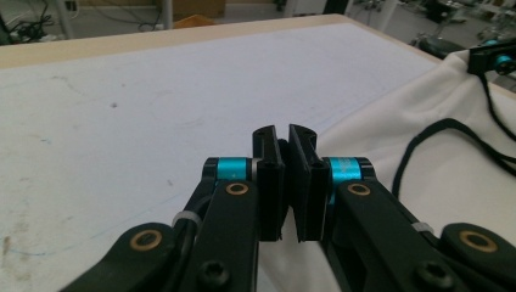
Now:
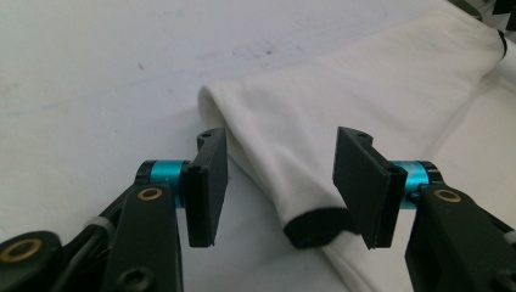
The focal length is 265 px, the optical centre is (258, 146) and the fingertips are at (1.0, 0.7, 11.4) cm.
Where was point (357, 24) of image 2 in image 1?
[357, 104]
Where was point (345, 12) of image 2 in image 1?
[345, 94]
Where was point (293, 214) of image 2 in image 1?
out of view
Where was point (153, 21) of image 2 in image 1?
[178, 133]
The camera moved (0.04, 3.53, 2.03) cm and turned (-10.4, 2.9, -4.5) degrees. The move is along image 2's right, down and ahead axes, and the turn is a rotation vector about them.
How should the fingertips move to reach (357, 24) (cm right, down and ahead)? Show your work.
In image 1: (357, 104)
Lens distortion: small
With the camera's turn undone = (357, 104) rotated by (10.4, -2.9, 4.5) degrees = (351, 62)
Parallax in y = 62 - 24 = 38 px
Pixels from centre = 62 - 146 = -84 px
Depth = (focal length * move down - pixels from centre * move ahead) / parallax = (265 * 3.53 - (-84) * 2.03) / 38 = (935.45 - (-170.52)) / 38 = 1105.97 / 38 = 29.1 cm
Right of the camera = (x - centre x) * depth / focal length = (357 - 258) * 29.1 / 265 = 10.9 cm
Down from the camera = (y - centre y) * depth / focal length = (24 - 146) * 29.1 / 265 = -13.4 cm
From the fingertips = (right, down, depth) - fingertips = (10.9, -13.4, 29.1) - (1.0, 0.7, 11.4) = (9.9, -14.1, 17.7) cm
If I closed now, would that point be between the fingertips? no
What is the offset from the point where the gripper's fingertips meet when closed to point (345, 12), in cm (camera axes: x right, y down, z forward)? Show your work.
In image 1: (345, 94)
Lens distortion: small
With the camera's turn undone = (345, 94) rotated by (10.4, -2.9, 4.5) degrees = (340, 50)
Parallax in y = 50 - 12 = 38 px
Pixels from centre = 50 - 146 = -96 px
Depth = (focal length * move down - pixels from centre * move ahead) / parallax = (265 * 3.53 - (-96) * 2.03) / 38 = (935.45 - (-194.88)) / 38 = 1130.33 / 38 = 29.7 cm
Right of the camera = (x - centre x) * depth / focal length = (345 - 258) * 29.7 / 265 = 9.8 cm
Down from the camera = (y - centre y) * depth / focal length = (12 - 146) * 29.7 / 265 = -15.0 cm
From the fingertips = (right, down, depth) - fingertips = (9.8, -15.0, 29.7) - (1.0, 0.7, 11.4) = (8.8, -15.7, 18.3) cm
If I closed now, would that point be between the fingertips? no
